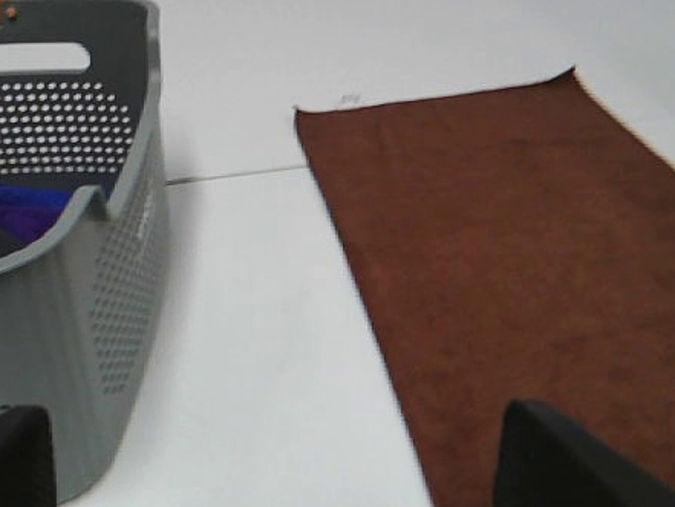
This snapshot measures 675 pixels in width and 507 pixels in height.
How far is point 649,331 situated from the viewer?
0.584m

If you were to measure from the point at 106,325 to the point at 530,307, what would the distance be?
330 mm

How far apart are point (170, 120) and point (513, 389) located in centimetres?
50.2

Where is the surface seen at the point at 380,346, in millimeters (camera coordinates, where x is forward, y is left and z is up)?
(568, -32, -70)

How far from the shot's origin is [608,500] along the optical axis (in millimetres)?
91

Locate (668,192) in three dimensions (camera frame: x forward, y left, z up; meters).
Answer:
(0.734, -0.304, 0.057)

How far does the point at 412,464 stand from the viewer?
488 mm

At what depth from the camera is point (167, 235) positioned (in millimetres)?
643

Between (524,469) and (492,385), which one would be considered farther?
(492,385)

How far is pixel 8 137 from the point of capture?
0.665m

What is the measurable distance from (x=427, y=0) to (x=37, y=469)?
111.5 cm

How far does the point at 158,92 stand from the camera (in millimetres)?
530

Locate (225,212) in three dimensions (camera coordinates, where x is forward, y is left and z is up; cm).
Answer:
(70.7, 10.6, 3.9)

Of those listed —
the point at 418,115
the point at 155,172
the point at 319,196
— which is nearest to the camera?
the point at 155,172

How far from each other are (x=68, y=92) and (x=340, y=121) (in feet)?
1.010

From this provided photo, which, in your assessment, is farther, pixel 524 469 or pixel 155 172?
pixel 155 172

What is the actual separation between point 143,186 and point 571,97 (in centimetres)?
56.3

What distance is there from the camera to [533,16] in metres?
1.079

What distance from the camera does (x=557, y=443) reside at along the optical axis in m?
0.104

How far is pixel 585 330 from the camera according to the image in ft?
1.916

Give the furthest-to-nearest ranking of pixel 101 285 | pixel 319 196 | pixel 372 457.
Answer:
pixel 319 196 > pixel 372 457 > pixel 101 285

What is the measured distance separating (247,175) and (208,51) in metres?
0.317

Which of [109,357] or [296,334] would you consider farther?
[296,334]
